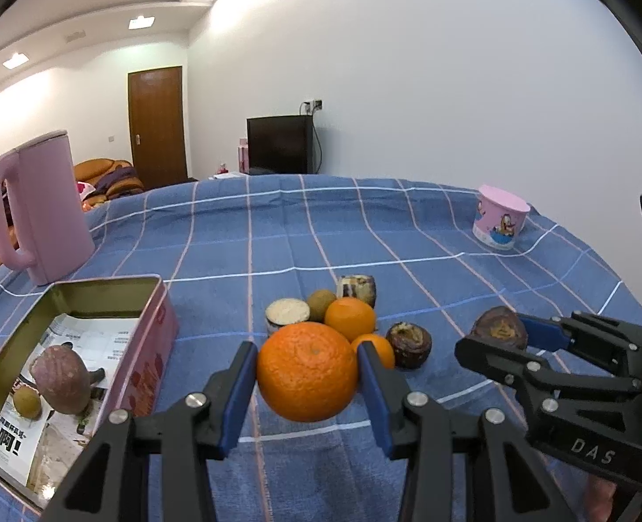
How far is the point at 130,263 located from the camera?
0.29 meters

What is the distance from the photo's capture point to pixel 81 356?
15.4 cm

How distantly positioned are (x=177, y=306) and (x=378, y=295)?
19.6 centimetres

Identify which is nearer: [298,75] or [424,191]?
[424,191]

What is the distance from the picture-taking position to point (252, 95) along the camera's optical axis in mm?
2064

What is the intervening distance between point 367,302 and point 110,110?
444.8 centimetres

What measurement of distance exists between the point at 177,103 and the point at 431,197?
174.13 inches

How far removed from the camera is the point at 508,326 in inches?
4.86

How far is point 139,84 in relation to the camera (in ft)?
8.81

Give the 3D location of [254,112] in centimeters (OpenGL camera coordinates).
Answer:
(-57.5, 134.6, -211.6)

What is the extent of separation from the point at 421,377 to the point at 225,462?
143mm

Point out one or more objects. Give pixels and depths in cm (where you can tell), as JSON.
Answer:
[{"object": "pink tin", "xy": [156, 332], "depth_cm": 16.1}, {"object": "small green fruit", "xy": [27, 401]}, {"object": "purple tuber", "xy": [61, 384]}, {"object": "tall pink kettle", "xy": [37, 212]}, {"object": "small green-brown fruit", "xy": [321, 304], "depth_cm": 21.6}]

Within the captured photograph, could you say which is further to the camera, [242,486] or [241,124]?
[241,124]

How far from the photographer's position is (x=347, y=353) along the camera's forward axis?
0.11 metres

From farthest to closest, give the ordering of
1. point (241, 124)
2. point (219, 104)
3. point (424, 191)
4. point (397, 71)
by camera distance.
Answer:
1. point (219, 104)
2. point (241, 124)
3. point (397, 71)
4. point (424, 191)

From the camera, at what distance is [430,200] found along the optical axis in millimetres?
451

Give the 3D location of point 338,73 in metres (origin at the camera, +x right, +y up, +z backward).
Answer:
(0.122, 1.131, -1.335)

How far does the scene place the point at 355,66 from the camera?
123.2cm
